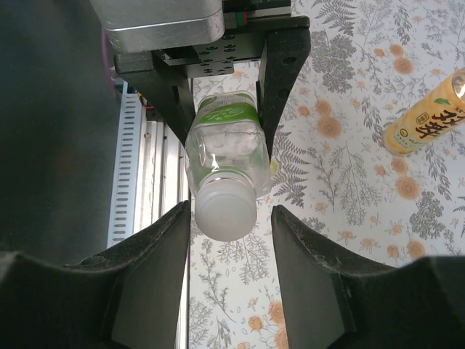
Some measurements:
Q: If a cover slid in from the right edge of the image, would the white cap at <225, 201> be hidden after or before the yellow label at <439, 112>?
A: After
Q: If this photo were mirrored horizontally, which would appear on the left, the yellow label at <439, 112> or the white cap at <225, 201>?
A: The yellow label
